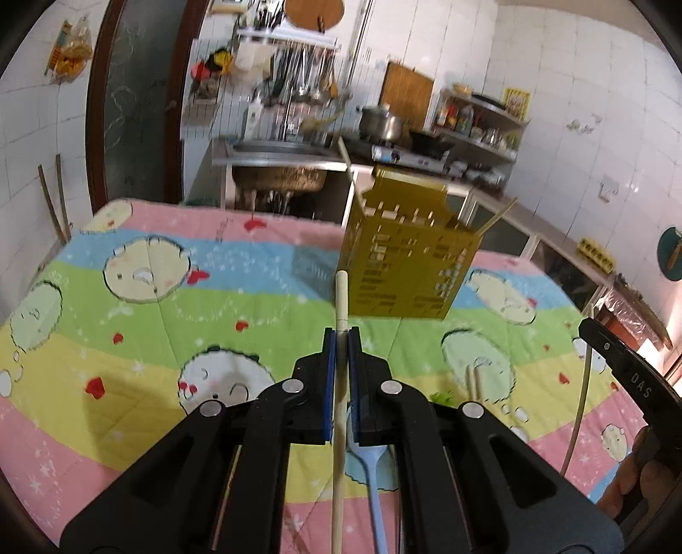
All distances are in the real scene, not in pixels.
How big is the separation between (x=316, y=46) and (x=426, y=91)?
0.916 metres

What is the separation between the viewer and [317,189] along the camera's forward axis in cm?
119.6

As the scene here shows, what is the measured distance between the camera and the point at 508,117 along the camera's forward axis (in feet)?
4.748

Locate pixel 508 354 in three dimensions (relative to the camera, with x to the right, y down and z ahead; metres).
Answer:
(0.236, 0.118, 0.305)

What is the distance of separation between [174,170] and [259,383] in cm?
149.6

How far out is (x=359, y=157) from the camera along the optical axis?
4.163ft

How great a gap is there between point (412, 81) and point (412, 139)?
0.517 m

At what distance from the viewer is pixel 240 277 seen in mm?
324

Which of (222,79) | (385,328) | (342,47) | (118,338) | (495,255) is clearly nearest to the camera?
(118,338)

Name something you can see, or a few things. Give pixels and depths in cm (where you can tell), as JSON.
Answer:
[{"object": "steel sink", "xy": [277, 149]}, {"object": "cartoon quilt", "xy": [149, 324], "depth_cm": 22.6}, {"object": "green frog-handled utensil", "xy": [441, 396]}, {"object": "pale wooden chopstick", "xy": [340, 298], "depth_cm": 13.4}, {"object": "yellow slotted utensil holder", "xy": [409, 260], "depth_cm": 28.7}, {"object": "light blue spoon", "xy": [372, 478], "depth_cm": 16.1}]

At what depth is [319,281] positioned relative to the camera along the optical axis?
353 millimetres

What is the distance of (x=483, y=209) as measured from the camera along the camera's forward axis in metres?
1.486

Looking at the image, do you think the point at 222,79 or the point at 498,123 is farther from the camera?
the point at 498,123

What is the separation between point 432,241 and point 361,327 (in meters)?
0.128

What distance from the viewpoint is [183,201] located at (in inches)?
52.20

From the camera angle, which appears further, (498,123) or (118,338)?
(498,123)

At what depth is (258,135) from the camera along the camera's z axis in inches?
51.20

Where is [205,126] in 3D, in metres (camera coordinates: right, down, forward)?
(-0.747, -0.795, 1.151)
